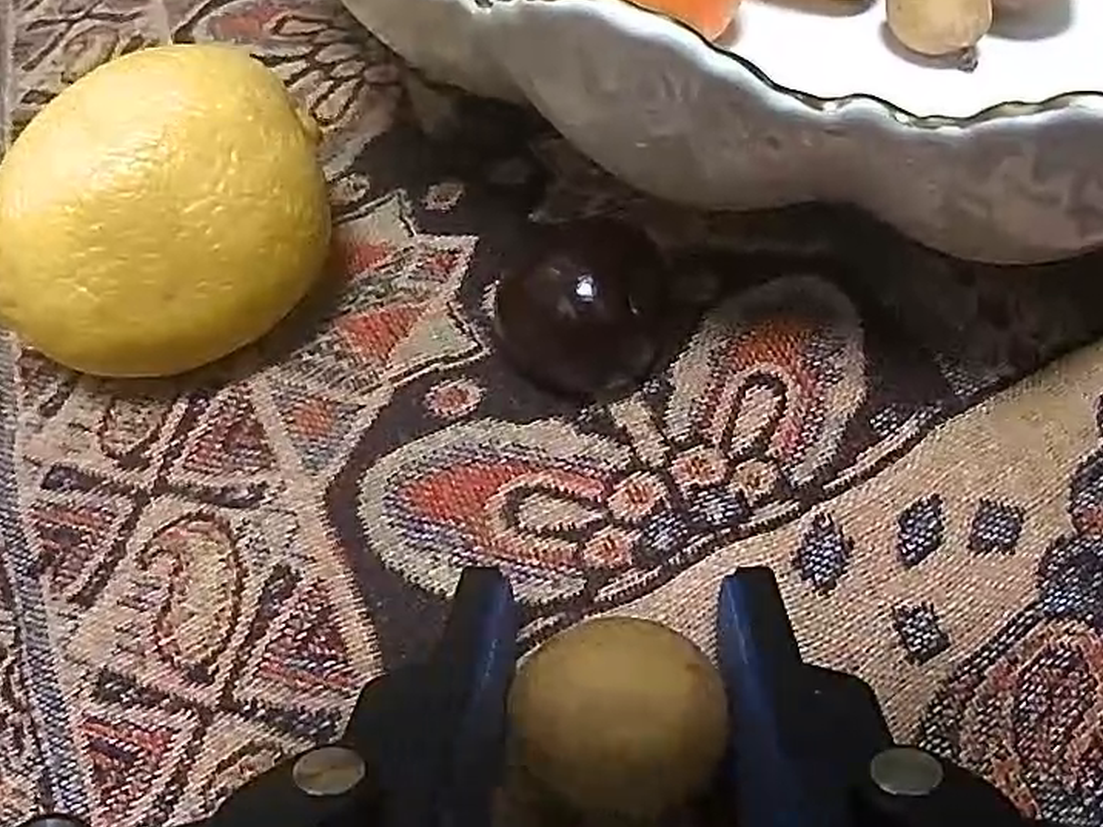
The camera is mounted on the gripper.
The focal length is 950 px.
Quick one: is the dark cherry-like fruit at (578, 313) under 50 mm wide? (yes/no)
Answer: yes
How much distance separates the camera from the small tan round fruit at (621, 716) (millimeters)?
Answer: about 102 mm
